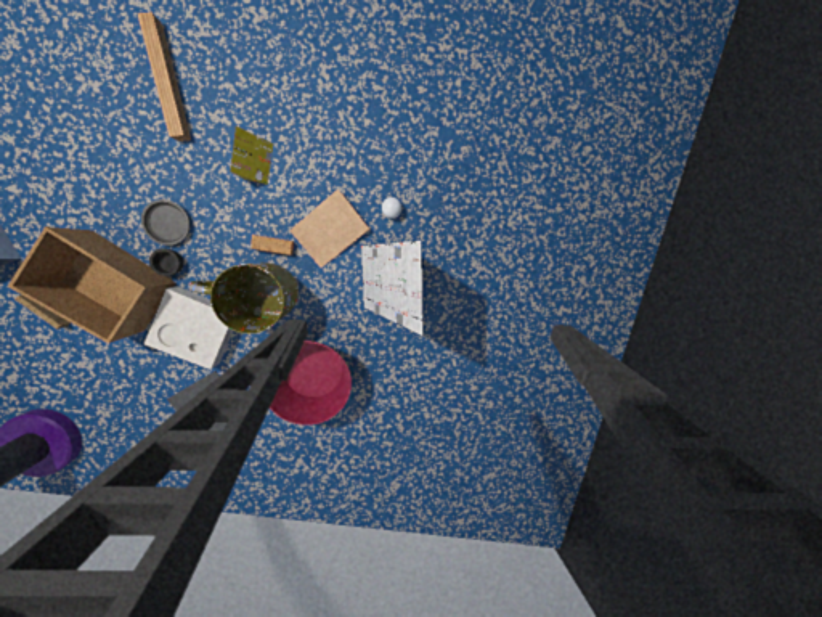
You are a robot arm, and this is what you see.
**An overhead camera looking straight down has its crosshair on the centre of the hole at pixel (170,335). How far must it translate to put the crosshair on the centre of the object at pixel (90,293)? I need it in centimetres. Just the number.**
9.7

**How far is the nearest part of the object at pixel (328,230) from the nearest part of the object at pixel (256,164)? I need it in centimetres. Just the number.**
6.1

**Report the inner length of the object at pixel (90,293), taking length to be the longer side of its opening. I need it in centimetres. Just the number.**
10.7

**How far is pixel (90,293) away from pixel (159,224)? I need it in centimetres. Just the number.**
12.8

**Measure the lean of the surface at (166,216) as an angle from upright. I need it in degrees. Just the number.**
90

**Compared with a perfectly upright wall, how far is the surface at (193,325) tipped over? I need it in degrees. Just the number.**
90

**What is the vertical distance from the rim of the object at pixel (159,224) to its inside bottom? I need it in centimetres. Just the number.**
0.7

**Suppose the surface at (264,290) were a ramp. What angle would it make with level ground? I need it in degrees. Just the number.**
0

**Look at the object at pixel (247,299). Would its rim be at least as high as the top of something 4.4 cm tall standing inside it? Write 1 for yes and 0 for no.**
1

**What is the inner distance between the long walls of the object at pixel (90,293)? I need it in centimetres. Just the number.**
7.4

